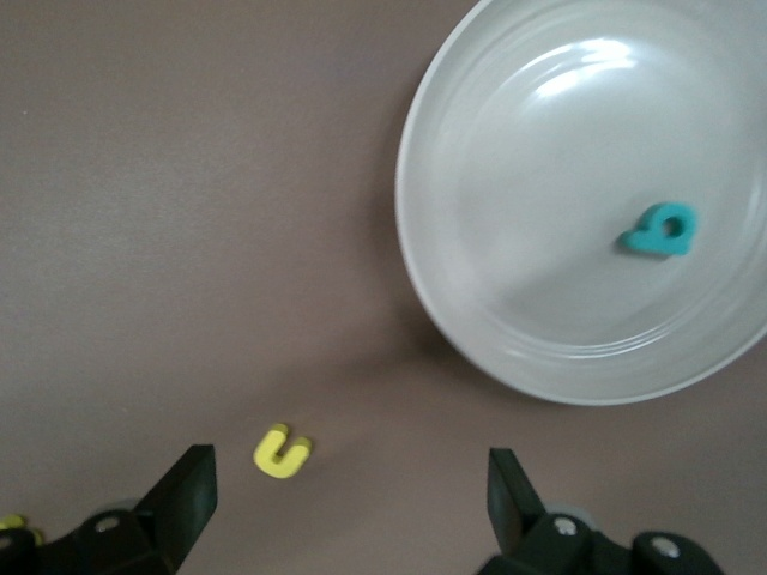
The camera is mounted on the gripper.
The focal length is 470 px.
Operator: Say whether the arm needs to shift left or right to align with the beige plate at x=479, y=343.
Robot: right
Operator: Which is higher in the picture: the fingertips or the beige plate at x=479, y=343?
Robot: the beige plate at x=479, y=343
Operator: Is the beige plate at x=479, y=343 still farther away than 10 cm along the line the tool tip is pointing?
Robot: no
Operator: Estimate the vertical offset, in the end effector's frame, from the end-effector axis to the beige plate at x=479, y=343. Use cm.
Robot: 2.9 up
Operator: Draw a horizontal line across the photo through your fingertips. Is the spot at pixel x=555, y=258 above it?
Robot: yes
